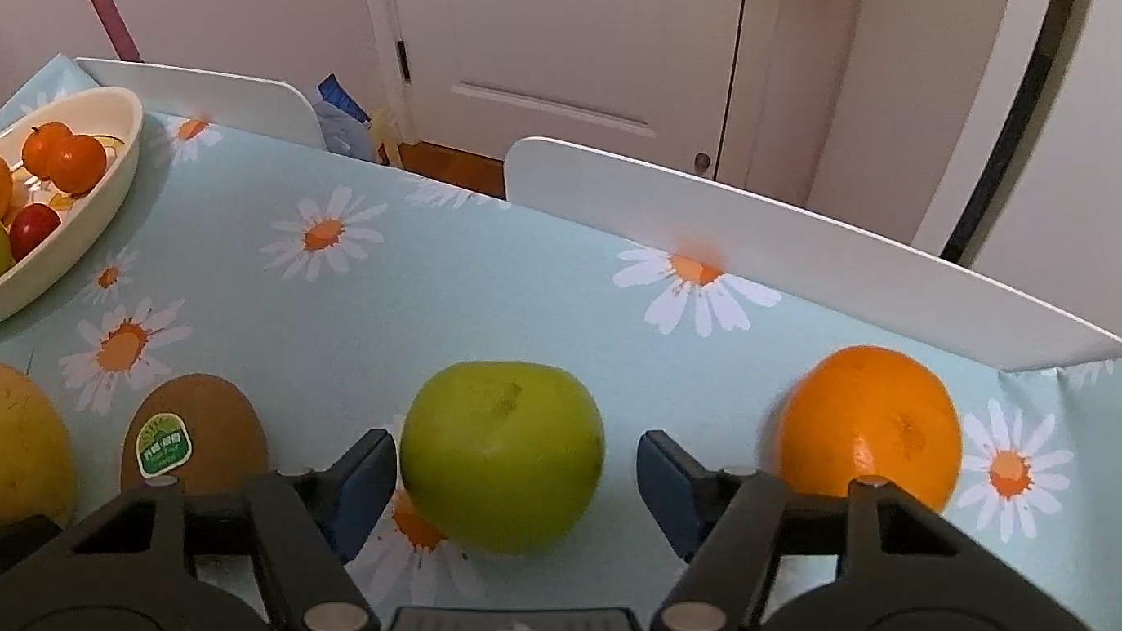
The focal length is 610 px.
Query: If this photo were mirrored by mistake, on which side of the green apple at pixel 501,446 would the orange at pixel 869,409 appear, right or left?
Result: left
Query: Starting your eye at the orange at pixel 869,409 in the image and moving it to the green apple, does your gaze move right or left?
Result: left
Query: In a per-half count of items, which half's total, right or left, does the bowl at pixel 111,114 add to?
Result: left
